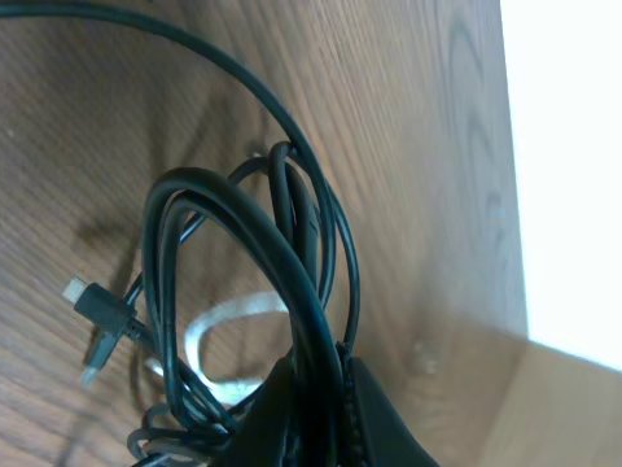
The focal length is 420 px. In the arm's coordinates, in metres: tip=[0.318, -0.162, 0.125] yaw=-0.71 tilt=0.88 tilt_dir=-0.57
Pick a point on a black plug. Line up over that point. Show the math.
Black plug: pixel (95, 302)
Going straight down, the gripper lands at: (74, 242)
Gap right in the image ≈ 0.003 m
Gap up in the image ≈ -0.028 m
Image right, in the arm's axes = (cos(yaw), sin(yaw)) = (cos(-0.71), sin(-0.71)) = (0.758, -0.652)
Image up, in the arm's axes = (-sin(yaw), cos(yaw)) = (0.652, 0.758)
Move = gap right · image right + gap up · image up = 0.003 · (0.758, -0.652) + (-0.028) · (0.652, 0.758) = (-0.016, -0.023) m
Goal = tip + move = (0.318, -0.162) + (-0.016, -0.023) = (0.302, -0.185) m
Length of the move = √((-0.016)² + (-0.023)²) = 0.028 m
Lined up already (within 0.02 m)? 0.028 ≥ 0.02, so no
